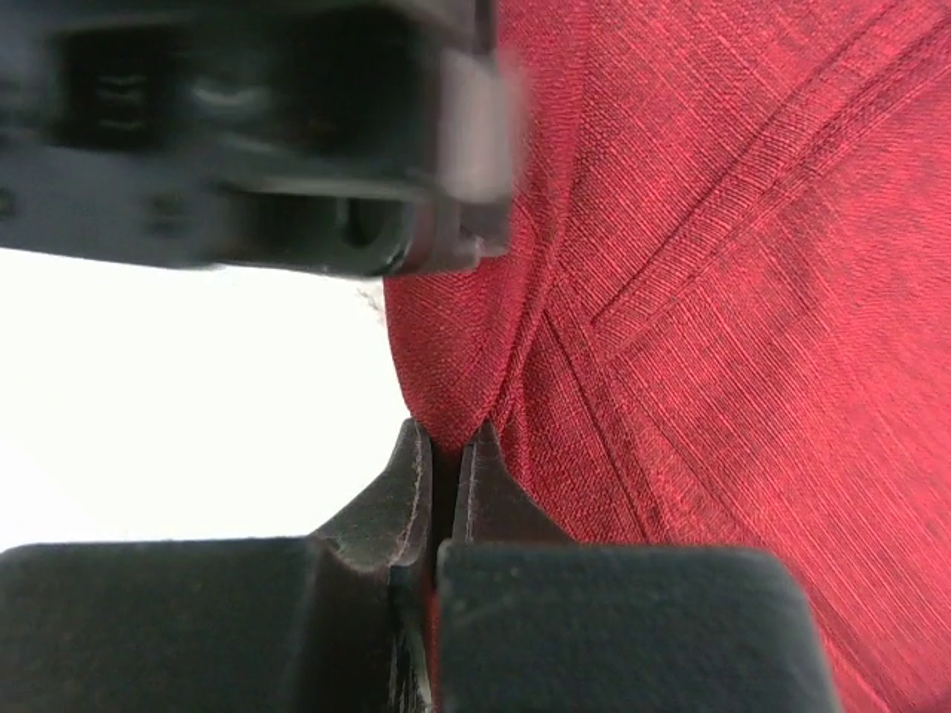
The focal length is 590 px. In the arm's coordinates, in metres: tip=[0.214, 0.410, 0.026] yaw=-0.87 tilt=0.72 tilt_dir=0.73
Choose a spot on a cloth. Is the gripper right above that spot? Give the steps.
Cloth: at (705, 345)
Going straight down, the gripper lands at: (455, 436)
Gap right in the picture ≈ 0.063 m
Gap up in the picture ≈ 0.023 m
Picture right, in the arm's axes = (cos(yaw), sin(yaw)) = (cos(-0.87), sin(-0.87)) = (0.645, -0.764)
Picture up, in the arm's axes = (-sin(yaw), cos(yaw)) = (0.764, 0.645)
Move = gap right × picture right + gap up × picture up = 0.063 × (0.645, -0.764) + 0.023 × (0.764, 0.645) = (0.058, -0.033) m
Target = tip + move = (0.214, 0.410) + (0.058, -0.033) = (0.272, 0.377) m
Length of the move = √(0.058² + (-0.033)²) = 0.067 m
Lined up (within 0.02 m)? 0.067 ≥ 0.02, so no
